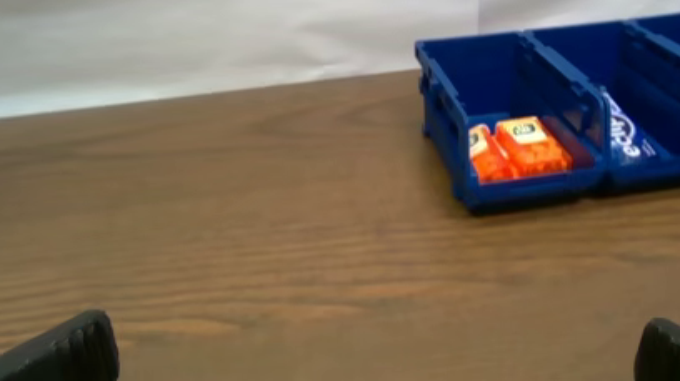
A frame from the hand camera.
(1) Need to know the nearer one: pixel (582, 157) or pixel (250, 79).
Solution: pixel (582, 157)
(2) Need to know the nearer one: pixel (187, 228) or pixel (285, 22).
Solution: pixel (187, 228)
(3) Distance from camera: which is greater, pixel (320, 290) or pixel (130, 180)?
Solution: pixel (130, 180)
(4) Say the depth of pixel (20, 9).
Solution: about 557 millimetres
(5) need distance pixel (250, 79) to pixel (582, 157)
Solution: about 376 millimetres
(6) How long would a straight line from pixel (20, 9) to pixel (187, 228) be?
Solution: about 334 millimetres
